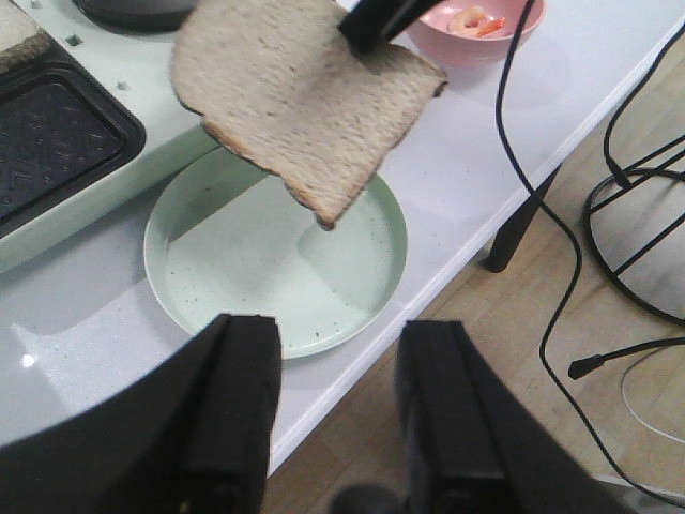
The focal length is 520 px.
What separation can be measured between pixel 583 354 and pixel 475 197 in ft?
3.238

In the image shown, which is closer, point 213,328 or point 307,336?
point 213,328

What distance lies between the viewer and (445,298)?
129.8 centimetres

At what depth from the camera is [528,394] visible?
118.1 centimetres

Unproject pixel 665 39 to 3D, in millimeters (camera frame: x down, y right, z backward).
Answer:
(-204, 339, -557)

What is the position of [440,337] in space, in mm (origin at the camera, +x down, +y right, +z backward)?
(21, 19, -105)

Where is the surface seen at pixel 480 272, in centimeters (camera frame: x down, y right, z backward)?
(10.1, 34.9, -134.2)

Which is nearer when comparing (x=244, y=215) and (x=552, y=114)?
(x=244, y=215)

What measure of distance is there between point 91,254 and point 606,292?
1.284m

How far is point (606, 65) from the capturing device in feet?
1.727

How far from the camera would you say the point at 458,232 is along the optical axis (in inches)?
16.10

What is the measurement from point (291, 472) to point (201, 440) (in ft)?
3.610

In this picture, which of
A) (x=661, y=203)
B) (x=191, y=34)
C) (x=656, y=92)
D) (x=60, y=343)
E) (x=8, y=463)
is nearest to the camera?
(x=8, y=463)

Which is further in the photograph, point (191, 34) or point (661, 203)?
point (661, 203)

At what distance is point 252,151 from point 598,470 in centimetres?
115.5

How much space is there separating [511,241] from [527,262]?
0.600ft

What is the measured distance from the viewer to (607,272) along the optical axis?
134.6cm

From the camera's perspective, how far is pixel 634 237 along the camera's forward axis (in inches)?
55.93

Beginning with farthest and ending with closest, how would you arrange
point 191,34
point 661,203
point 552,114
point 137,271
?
point 661,203 > point 552,114 > point 137,271 > point 191,34

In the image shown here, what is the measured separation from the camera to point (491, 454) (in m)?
0.075

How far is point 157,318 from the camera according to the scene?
35.8 centimetres

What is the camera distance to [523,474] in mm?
70

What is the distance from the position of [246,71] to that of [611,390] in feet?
4.015
